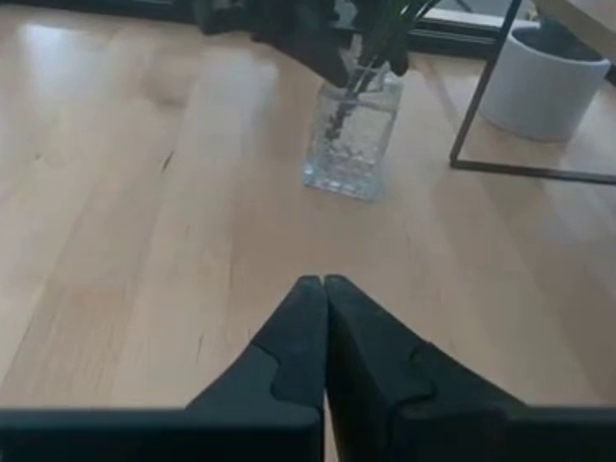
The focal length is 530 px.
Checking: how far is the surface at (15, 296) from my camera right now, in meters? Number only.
0.254
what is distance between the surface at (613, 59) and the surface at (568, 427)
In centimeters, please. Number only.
26.6
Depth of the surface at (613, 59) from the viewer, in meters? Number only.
0.250
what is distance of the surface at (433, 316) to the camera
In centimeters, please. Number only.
29.3
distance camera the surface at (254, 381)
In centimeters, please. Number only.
6.3
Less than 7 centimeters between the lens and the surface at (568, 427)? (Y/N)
Y
